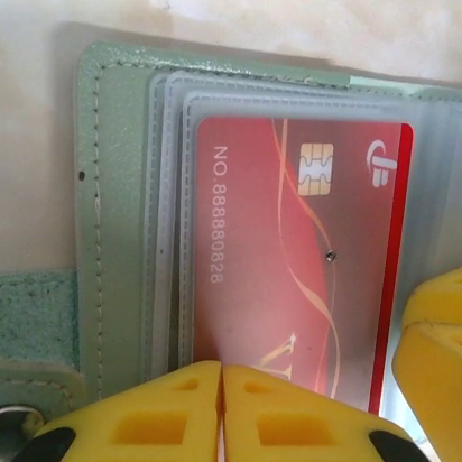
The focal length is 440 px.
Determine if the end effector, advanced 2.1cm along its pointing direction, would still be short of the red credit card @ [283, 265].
no
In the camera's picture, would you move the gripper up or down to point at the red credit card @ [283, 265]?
up
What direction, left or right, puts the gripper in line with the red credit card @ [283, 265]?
right
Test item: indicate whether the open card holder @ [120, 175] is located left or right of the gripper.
left
